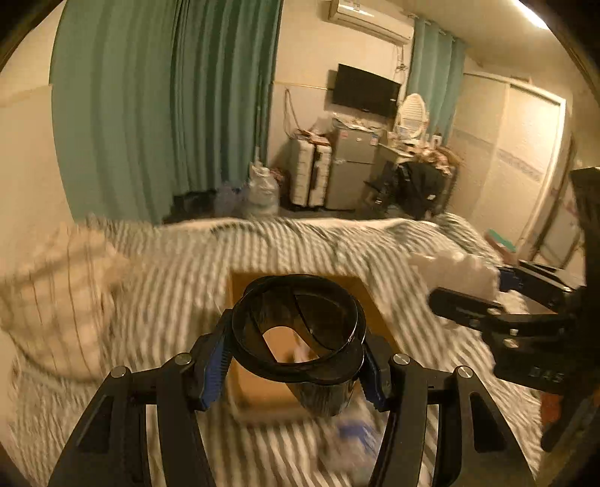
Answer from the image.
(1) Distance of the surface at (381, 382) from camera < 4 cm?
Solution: No.
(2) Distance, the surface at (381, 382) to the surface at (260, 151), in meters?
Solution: 2.301 m.
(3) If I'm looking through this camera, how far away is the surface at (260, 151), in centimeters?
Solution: 208.3 cm.
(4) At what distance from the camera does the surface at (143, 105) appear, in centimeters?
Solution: 102.4 cm.
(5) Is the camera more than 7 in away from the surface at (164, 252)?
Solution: Yes.
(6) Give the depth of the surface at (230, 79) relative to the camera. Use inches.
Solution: 61.7 in.
